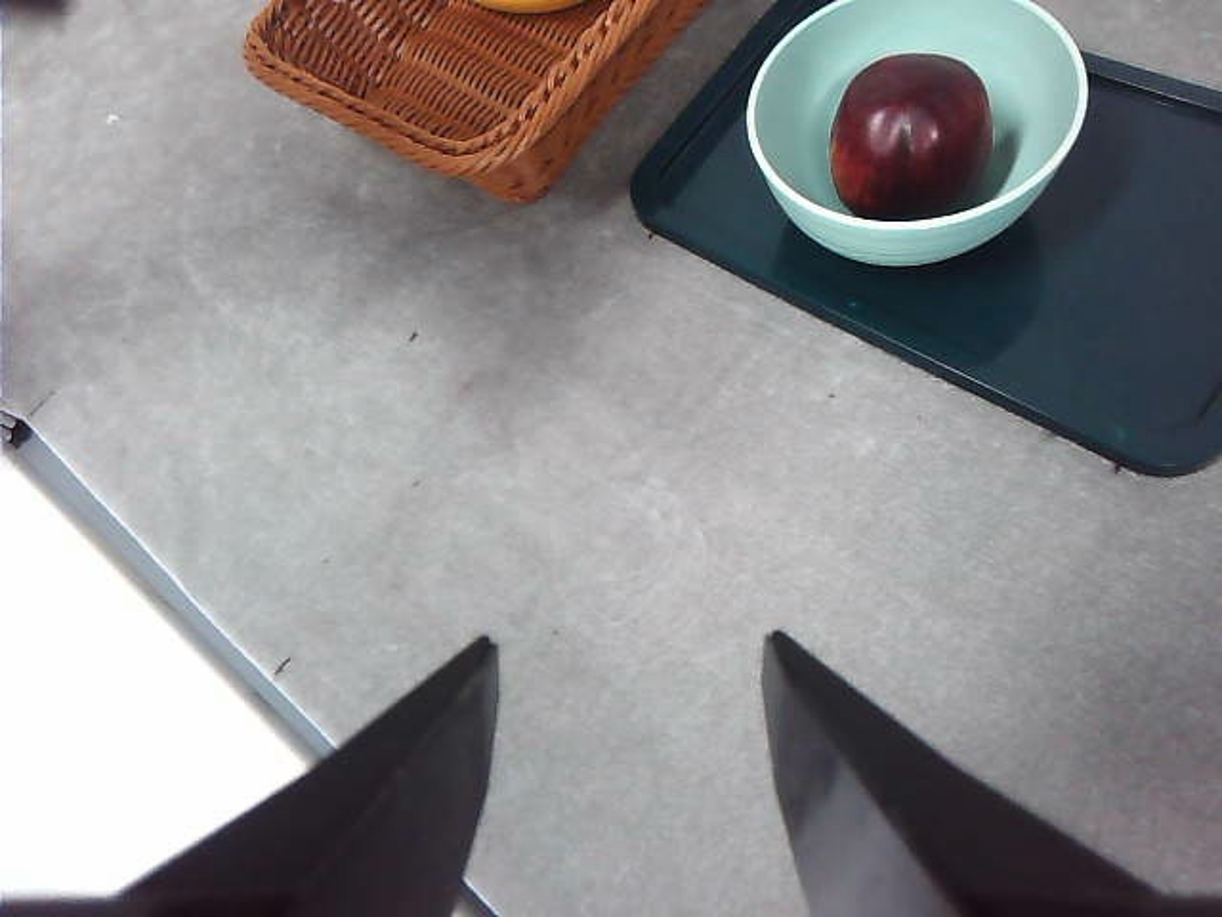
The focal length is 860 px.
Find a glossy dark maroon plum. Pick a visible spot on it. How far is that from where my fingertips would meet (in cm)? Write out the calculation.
Where the fingertips would meet: at (633, 662), depth ≈ 12.3 cm
Glossy dark maroon plum: at (909, 136), depth ≈ 31.9 cm
Forward = object depth - fingertip depth = 31.9 - 12.3 = 19.6 cm
Right of the fingertips ≈ 10.4 cm
Down from the fingertips ≈ -14.8 cm
Straight-line distance = √(forward² + right² + down²) = √(19.6² + 10.4² + (-14.8)²) = 26.7 cm
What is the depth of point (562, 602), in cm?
33.7
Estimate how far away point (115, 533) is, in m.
0.406
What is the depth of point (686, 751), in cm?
30.4
